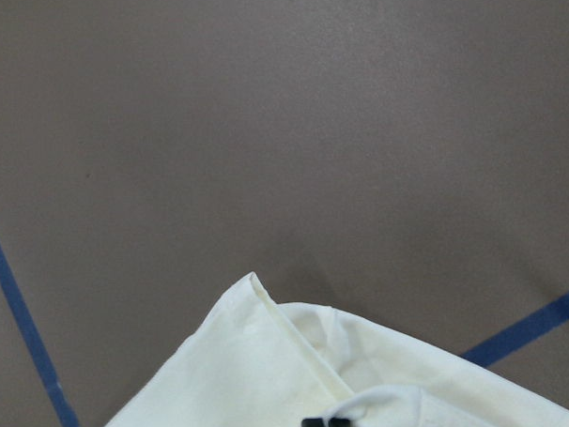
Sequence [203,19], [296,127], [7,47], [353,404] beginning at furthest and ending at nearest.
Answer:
[7,47] > [203,19] > [296,127] > [353,404]

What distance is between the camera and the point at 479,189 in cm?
20.4

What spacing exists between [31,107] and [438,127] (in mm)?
241

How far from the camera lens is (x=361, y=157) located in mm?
219

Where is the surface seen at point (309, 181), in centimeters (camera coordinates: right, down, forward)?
(1.3, -1.6, 22.4)

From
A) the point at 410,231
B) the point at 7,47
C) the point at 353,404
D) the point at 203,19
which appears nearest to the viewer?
the point at 353,404

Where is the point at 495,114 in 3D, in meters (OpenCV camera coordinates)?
(0.101, -0.048, 0.206)

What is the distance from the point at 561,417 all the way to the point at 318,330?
10.2cm

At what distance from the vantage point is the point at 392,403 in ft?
0.555

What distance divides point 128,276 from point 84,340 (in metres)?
0.043

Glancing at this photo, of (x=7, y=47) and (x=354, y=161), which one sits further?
(x=7, y=47)

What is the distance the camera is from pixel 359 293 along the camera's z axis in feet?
0.689

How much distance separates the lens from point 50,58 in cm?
27.2

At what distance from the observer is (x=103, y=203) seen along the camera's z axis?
0.250 m

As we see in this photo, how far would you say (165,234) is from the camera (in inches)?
9.39

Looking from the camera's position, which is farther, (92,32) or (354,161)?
(92,32)

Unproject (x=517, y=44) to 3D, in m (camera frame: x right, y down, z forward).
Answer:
(0.113, -0.082, 0.208)

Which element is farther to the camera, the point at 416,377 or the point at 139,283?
the point at 139,283

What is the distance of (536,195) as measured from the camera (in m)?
0.197

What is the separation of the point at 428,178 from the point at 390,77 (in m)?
0.056

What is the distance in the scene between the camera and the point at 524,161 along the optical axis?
0.658ft

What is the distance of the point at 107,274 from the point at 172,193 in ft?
0.190

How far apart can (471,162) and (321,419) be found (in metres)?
0.134
